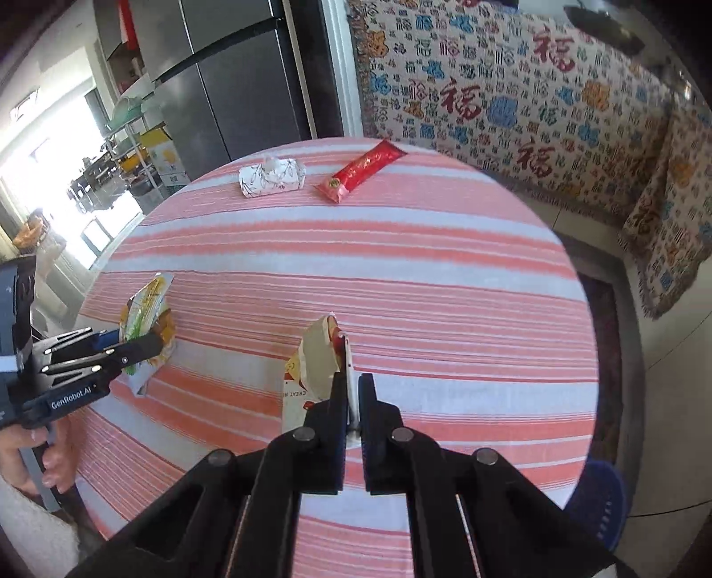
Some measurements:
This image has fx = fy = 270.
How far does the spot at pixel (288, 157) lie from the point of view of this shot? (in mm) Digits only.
382
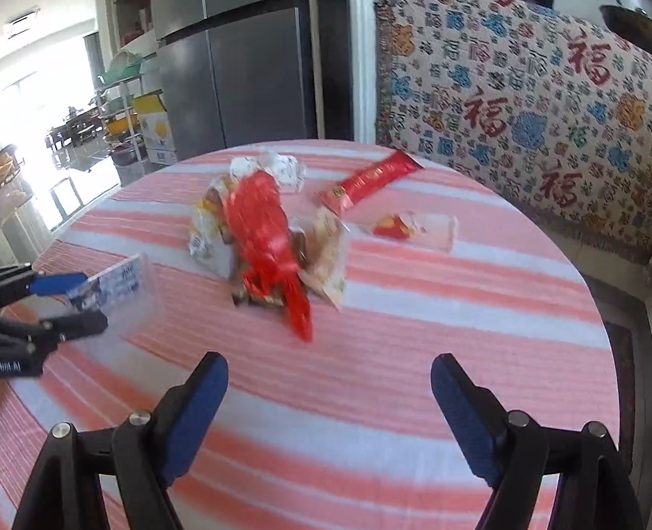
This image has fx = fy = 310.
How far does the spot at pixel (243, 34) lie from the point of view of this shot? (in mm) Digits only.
730
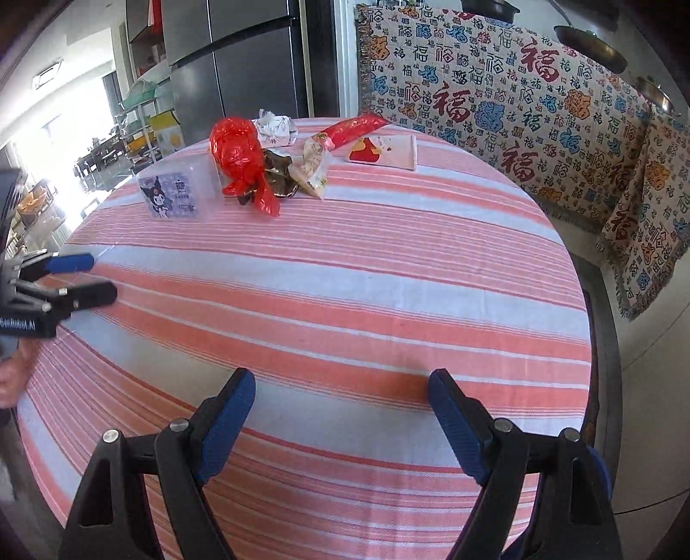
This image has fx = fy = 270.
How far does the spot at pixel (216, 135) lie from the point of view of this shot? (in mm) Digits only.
178
